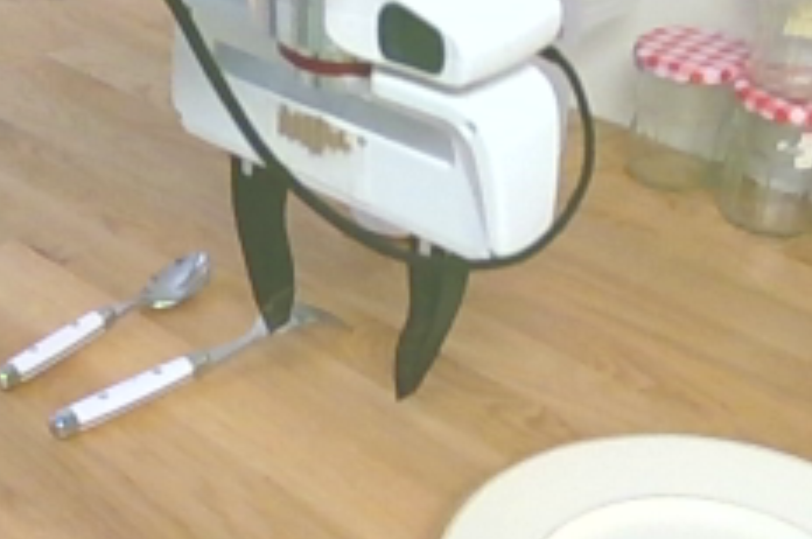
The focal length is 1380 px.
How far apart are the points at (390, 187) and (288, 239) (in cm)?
10.5
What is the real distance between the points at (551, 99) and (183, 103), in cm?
19.1
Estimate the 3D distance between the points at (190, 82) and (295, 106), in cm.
6.8
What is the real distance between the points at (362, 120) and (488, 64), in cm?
7.8
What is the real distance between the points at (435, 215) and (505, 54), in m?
0.078
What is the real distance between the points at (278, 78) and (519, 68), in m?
0.117
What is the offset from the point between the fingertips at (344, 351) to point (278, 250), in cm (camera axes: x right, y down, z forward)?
-3.3, -4.9, -1.0
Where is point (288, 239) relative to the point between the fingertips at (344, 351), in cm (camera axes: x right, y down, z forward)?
-2.8, -5.4, -0.8
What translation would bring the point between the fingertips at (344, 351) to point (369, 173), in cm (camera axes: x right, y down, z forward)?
0.9, -6.8, -9.7
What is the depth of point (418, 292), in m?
0.614
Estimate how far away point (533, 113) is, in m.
0.539
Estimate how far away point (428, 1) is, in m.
0.513
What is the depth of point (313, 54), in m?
0.564
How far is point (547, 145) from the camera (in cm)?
55.2
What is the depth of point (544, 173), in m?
0.556
